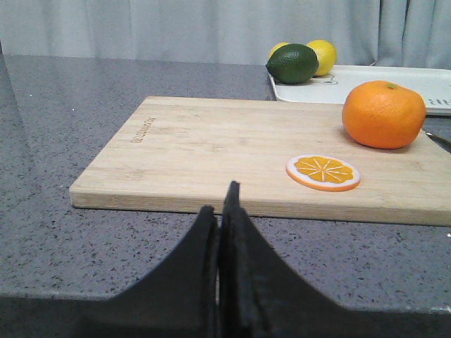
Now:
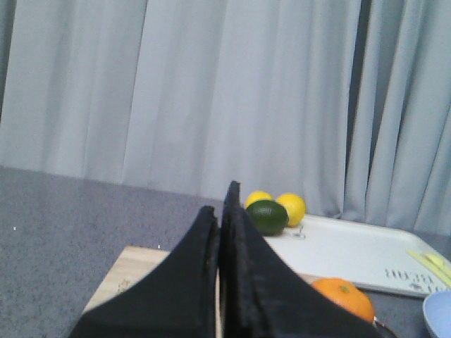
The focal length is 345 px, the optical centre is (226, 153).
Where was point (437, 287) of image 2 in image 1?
out of view
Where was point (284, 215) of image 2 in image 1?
[314, 59]
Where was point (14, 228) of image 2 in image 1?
[30, 95]
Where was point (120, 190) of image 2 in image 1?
[134, 63]
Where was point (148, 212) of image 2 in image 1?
[166, 77]
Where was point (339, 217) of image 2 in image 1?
[373, 65]
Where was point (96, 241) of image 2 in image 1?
[116, 99]
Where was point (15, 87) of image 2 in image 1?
out of view
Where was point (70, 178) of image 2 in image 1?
[81, 58]
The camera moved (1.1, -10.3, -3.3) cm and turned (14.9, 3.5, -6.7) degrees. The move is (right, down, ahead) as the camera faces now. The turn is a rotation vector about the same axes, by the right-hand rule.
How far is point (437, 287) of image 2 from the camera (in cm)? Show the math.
Same point in image 1: out of view, so can't triangulate
Depth ≈ 56.2 cm
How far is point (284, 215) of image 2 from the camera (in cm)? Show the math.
Same point in image 1: (314, 59)
Lens distortion: small
Without the rotation = (314, 59) rotated by (-14.9, -3.5, 6.7) degrees = (294, 161)
Parallax in y = 161 - 215 = -54 px
Pixels from centre = 161 - 153 = 8 px
Depth = (focal length * move down - pixels from centre * move ahead) / parallax = (345 * (-10.3) - 8 * (-3.3)) / (-54) = (-3553.5 - (-26.4)) / (-54) = -3527.1 / (-54) = 65.3 cm
